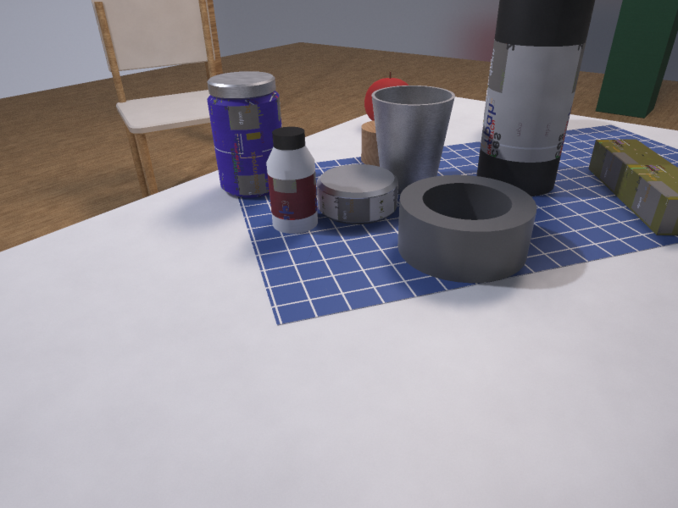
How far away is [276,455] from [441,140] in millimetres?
377

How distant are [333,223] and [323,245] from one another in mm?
45

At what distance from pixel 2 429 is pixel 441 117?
0.447 metres

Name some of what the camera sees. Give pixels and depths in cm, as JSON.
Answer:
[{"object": "can", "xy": [357, 194], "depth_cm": 47.9}, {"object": "box", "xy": [639, 181], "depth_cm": 49.4}, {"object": "bottle", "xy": [291, 182], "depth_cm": 45.6}]

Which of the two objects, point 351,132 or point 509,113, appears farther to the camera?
point 351,132

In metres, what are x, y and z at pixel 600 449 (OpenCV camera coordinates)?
(0.142, 0.106, 0.268)

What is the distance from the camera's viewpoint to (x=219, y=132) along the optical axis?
52.2cm

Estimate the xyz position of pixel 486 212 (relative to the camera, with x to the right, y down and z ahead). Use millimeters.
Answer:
(139, -39, 465)

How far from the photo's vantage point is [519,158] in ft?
1.721

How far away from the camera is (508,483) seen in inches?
9.91

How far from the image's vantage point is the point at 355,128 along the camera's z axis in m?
0.779

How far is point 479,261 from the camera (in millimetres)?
393

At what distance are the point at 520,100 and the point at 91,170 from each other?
8.529 ft

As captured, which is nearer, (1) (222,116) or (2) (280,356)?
(2) (280,356)

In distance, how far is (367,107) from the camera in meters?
0.758

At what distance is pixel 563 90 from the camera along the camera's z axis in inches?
19.25

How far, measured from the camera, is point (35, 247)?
47.2 centimetres

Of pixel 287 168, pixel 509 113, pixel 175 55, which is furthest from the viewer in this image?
pixel 175 55
